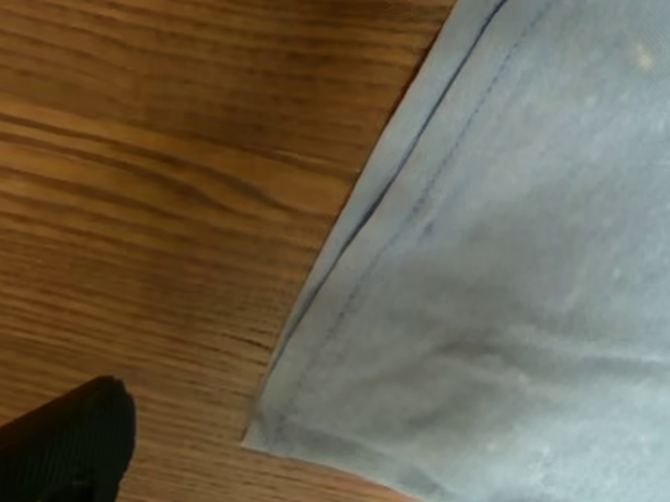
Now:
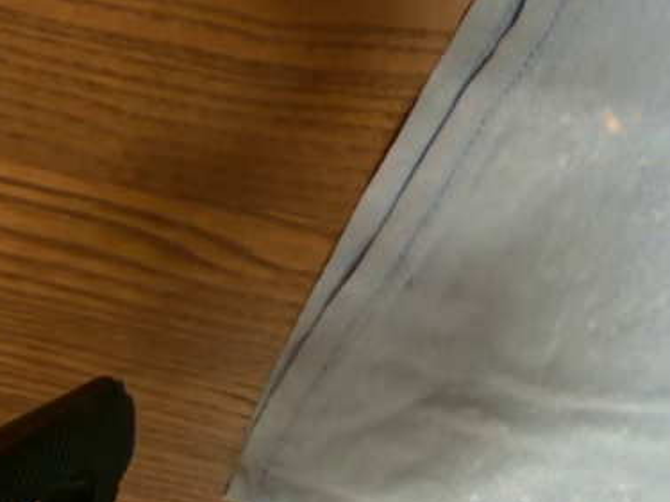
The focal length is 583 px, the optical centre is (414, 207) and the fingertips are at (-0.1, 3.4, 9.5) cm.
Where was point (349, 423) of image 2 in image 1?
[366, 371]
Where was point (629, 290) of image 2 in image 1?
[657, 236]
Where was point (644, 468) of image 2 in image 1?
[665, 420]
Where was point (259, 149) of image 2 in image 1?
[274, 86]
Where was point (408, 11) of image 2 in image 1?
out of view
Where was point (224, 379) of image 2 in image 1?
[238, 325]
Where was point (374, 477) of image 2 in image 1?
[391, 426]
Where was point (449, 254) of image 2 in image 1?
[470, 198]
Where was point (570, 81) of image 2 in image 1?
[601, 14]
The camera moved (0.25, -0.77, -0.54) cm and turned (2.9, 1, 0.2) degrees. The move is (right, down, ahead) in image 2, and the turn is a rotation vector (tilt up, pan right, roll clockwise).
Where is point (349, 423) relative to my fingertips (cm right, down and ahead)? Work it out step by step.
In image 1: (366, 371)
Lens distortion: small
With the camera's turn undone = (366, 371) rotated by (-2.9, -1, -0.2) degrees = (356, 404)
Parallax in y = 404 − 423 = -19 px
Pixels from centre = 404 − 207 = 197 px
Depth = (focal length × move down − pixels from centre × move ahead) ÷ parallax = (583 × (-0.77) − 197 × (-0.54)) ÷ (-19) = (-448.91 − (-106.38)) ÷ (-19) = -342.53 ÷ (-19) = 18.0 cm
Right of the camera = (x − centre x) × depth ÷ focal length = (349 − 414) × 18.0 ÷ 583 = -2.0 cm
Down from the camera = (y − centre y) × depth ÷ focal length = (423 − 207) × 18.0 ÷ 583 = 6.7 cm
Offset = (right, down, depth) − fingertips = (-2.0, 6.7, 18.0) − (-0.1, 3.4, 9.5) = (-1.9, 3.3, 8.5) cm
Between the fingers? no
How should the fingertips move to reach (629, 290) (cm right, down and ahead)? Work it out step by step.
In image 1: (657, 236)
Lens distortion: small
With the camera's turn undone = (657, 236) rotated by (-2.9, -1, -0.2) degrees = (646, 265)
Parallax in y = 265 − 290 = -25 px
Pixels from centre = 265 − 207 = 58 px
Depth = (focal length × move down − pixels from centre × move ahead) ÷ parallax = (583 × (-0.77) − 58 × (-0.54)) ÷ (-25) = (-448.91 − (-31.32)) ÷ (-25) = -417.59 ÷ (-25) = 16.7 cm
Right of the camera = (x − centre x) × depth ÷ focal length = (629 − 414) × 16.7 ÷ 583 = 6.2 cm
Down from the camera = (y − centre y) × depth ÷ focal length = (290 − 207) × 16.7 ÷ 583 = 2.4 cm
Offset = (right, down, depth) − fingertips = (6.2, 2.4, 16.7) − (-0.1, 3.4, 9.5) = (6.3, -1.0, 7.2) cm
Between the fingers? no
